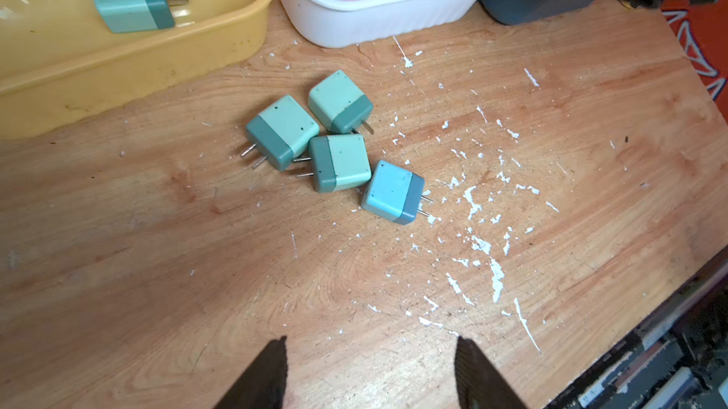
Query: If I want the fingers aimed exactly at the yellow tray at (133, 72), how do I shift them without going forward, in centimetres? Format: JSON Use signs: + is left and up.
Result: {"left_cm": 16, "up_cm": 7}
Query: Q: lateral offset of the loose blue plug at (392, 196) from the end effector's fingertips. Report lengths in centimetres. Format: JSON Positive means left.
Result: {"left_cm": -2}
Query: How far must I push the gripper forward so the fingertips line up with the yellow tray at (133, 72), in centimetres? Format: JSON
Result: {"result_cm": 14}
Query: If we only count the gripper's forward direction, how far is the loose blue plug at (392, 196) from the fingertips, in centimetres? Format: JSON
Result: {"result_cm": 15}
